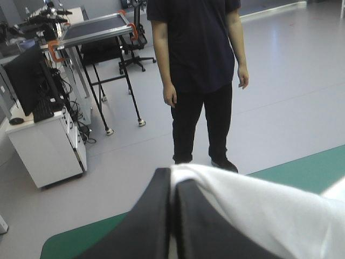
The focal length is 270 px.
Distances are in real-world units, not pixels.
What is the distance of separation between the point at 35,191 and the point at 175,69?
1.667 meters

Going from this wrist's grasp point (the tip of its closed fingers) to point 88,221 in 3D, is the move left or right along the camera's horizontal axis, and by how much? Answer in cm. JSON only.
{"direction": "left", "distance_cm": 57.4}

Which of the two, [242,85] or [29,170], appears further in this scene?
[29,170]

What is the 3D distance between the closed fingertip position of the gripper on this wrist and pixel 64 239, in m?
0.785

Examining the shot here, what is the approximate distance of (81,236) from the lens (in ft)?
2.525

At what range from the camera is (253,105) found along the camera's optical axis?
2.750 metres

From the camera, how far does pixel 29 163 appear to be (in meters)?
2.095

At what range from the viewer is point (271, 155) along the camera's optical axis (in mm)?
2056

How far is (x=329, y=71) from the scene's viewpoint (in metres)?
3.103

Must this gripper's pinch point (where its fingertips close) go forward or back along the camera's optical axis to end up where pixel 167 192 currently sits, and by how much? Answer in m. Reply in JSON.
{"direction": "back", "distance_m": 0.026}

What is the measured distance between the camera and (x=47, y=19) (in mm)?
2376

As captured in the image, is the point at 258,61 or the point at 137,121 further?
the point at 258,61

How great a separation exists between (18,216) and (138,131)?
124.3 centimetres

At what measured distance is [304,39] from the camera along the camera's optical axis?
4172 millimetres

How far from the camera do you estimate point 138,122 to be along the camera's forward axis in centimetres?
292.8

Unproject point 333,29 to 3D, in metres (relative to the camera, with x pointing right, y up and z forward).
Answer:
(2.608, 1.396, 4.323)

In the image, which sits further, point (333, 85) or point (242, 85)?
point (333, 85)

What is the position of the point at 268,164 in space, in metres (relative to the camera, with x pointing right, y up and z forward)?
(0.725, -0.354, 1.976)

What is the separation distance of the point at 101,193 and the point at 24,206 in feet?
2.057

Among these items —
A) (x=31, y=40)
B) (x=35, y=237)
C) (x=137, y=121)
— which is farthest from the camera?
(x=137, y=121)

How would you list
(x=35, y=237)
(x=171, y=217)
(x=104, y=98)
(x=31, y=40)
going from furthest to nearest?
(x=104, y=98), (x=31, y=40), (x=35, y=237), (x=171, y=217)

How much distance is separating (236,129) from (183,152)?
0.766m

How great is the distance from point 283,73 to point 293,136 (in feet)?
4.345

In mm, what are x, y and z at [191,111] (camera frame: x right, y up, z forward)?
(133, 30, 1654)

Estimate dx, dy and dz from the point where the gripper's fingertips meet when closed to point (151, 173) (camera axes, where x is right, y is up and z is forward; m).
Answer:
(-0.153, -0.430, 2.047)

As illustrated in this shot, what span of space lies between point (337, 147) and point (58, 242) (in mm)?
909

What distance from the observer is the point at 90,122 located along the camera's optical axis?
3.093 m
